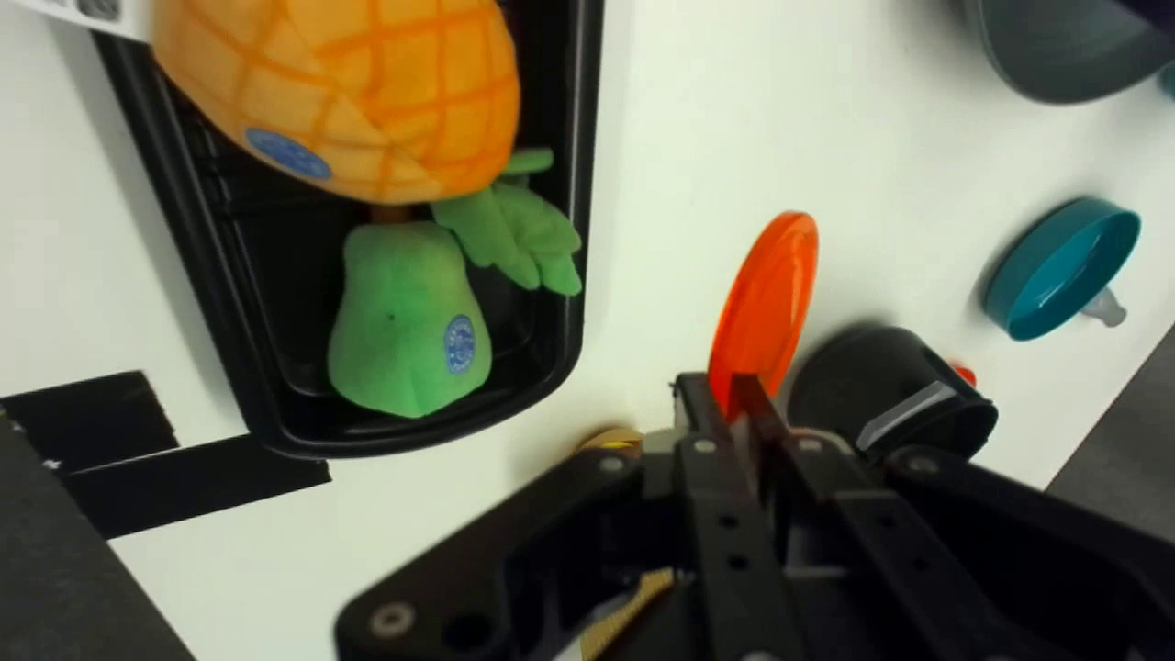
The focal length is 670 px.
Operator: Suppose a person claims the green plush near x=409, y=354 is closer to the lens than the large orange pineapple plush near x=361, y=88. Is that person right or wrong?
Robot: Wrong
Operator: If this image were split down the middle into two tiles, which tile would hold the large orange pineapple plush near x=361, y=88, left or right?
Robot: Left
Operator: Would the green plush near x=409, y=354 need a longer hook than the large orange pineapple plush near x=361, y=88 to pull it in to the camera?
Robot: Yes
